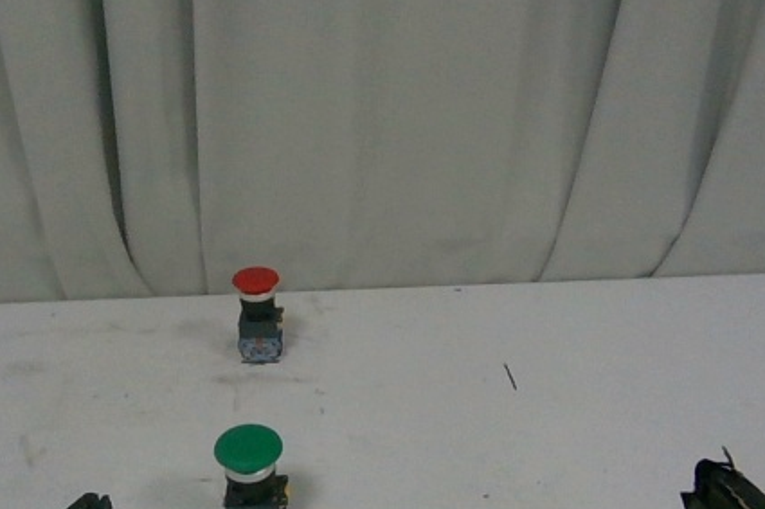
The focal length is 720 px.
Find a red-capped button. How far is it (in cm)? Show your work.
Location: (251, 281)
Edges: (233, 280), (278, 280)
Apparent size = 278 - 233 = 45 px
True size ≈ 3.7 cm
Depth = focal length × true size / apparent size = 720 × 3.7 / 45 = 59.2 cm
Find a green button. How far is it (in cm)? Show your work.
Location: (247, 448)
Edges: (215, 449), (281, 449)
Apparent size = 281 - 215 = 66 px
True size ≈ 3.7 cm
Depth = focal length × true size / apparent size = 720 × 3.7 / 66 = 40.4 cm
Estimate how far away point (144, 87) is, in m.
0.576
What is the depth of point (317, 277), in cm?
70.8
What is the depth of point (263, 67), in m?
0.574
